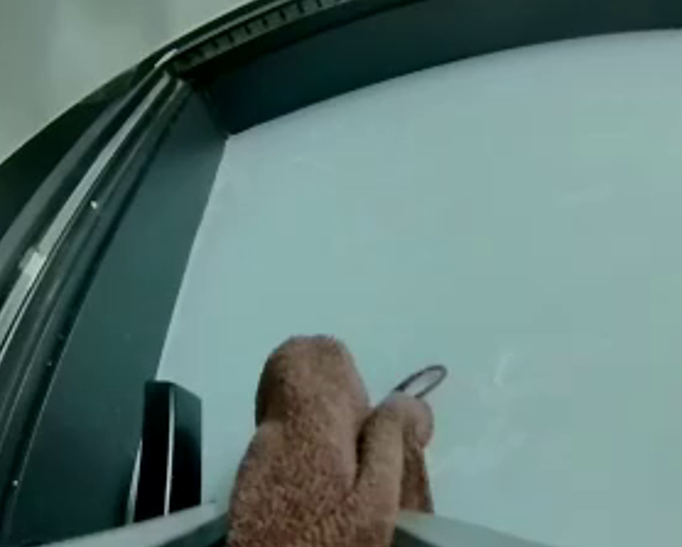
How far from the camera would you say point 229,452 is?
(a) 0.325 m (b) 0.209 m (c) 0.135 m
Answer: (c)
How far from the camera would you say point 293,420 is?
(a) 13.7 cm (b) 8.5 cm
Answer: (b)
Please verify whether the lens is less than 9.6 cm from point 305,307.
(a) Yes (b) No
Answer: (b)
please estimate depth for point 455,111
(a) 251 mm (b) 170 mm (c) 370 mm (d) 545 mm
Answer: (a)
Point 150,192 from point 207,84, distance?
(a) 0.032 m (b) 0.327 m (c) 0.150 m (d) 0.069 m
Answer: (c)
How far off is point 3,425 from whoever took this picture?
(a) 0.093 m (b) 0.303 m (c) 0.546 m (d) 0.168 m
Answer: (a)
